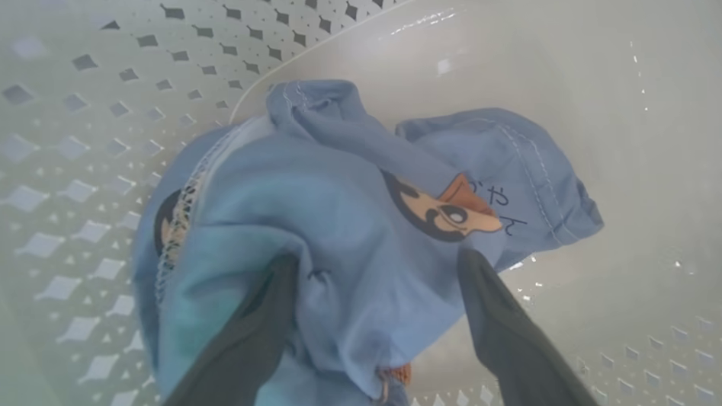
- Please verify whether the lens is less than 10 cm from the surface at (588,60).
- no
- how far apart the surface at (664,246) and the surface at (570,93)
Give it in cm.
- approximately 9.7 cm
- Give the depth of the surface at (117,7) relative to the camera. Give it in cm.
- approximately 11.3 cm
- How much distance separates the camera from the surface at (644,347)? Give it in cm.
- approximately 16.5 cm
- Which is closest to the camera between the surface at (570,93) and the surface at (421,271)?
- the surface at (421,271)
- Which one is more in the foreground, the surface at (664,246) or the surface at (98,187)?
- the surface at (98,187)
